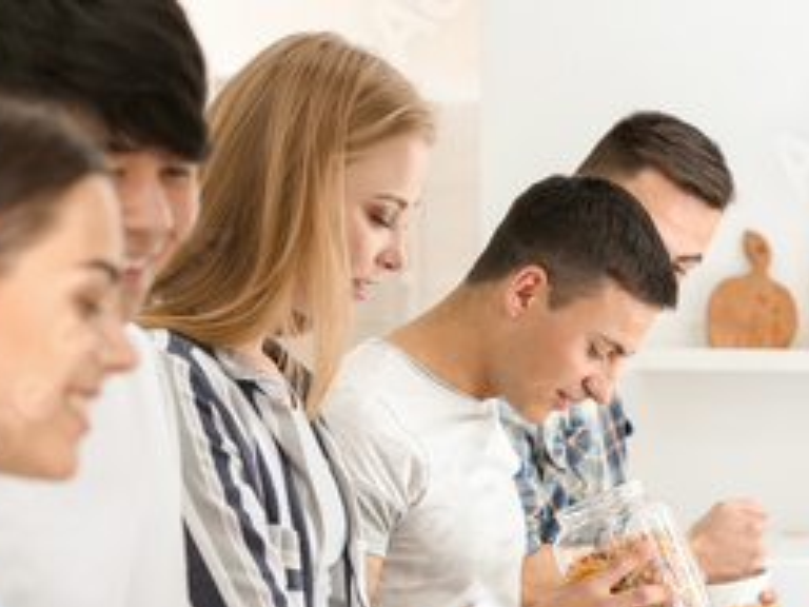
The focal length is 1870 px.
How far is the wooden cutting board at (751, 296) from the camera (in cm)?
459.4
